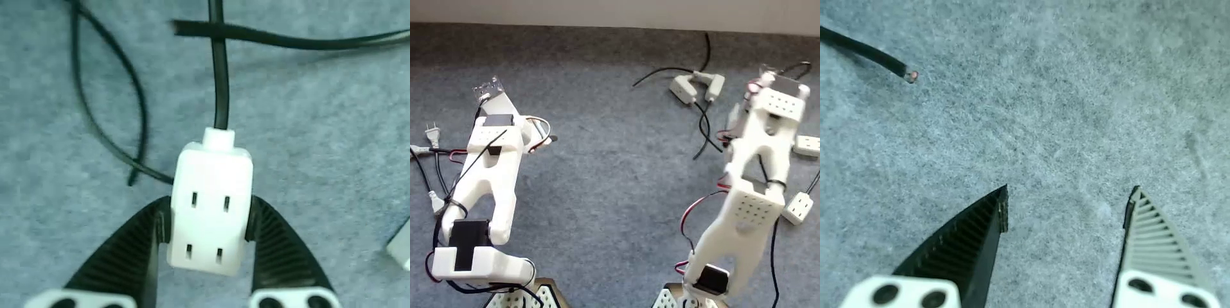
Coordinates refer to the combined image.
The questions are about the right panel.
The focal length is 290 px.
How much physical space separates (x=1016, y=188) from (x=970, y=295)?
0.08m

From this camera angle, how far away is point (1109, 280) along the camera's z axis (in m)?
0.18

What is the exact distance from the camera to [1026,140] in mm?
150

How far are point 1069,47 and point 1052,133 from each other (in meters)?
0.04

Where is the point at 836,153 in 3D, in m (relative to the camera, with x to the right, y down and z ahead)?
(-0.091, -0.001, 0.139)

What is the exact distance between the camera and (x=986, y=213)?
0.362ft

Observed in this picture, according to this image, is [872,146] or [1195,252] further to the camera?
[1195,252]

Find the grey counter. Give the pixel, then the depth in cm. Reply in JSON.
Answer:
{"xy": [1076, 96], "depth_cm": 14.9}

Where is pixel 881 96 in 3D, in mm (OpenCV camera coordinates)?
(-68, -27, 137)

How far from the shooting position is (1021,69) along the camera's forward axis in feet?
0.47

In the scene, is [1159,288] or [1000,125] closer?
[1159,288]

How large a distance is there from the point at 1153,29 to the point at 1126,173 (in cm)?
7.6

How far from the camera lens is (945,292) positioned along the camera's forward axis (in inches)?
2.84

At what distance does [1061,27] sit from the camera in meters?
0.14

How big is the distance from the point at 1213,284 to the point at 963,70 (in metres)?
0.20

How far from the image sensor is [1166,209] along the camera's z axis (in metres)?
0.17

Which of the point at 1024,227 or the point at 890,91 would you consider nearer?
the point at 890,91

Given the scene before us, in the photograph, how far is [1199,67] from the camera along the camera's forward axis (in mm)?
156
